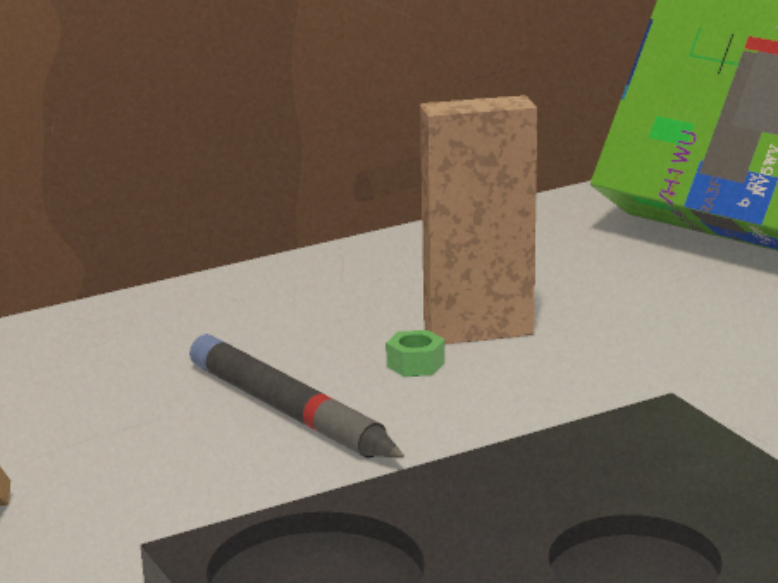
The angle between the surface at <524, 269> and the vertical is 0°.
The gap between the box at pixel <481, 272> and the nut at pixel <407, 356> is 0.5 cm.
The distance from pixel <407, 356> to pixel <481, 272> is 3.9 cm.
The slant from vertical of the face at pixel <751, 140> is 36°.
